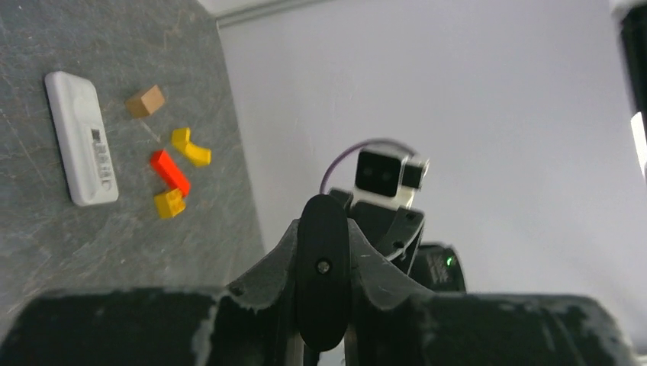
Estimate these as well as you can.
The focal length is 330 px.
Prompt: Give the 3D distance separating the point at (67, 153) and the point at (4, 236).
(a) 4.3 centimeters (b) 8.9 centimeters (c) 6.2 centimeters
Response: (b)

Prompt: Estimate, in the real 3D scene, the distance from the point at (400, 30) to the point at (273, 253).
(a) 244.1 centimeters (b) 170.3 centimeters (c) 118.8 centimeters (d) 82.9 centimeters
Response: (d)

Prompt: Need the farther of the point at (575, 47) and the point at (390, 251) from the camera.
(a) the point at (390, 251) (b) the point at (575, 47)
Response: (b)

